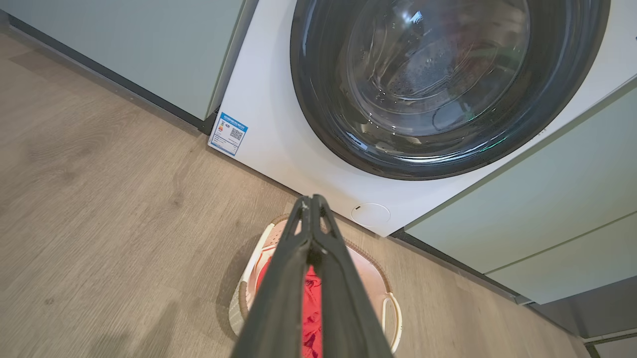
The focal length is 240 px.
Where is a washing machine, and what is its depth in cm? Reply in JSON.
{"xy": [392, 93], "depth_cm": 49.4}
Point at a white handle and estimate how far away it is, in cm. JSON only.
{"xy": [390, 295], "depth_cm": 48.9}
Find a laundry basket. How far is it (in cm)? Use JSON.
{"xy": [368, 267], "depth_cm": 53.0}
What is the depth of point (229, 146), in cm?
63.1
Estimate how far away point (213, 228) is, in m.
0.54
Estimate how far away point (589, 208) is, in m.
0.62
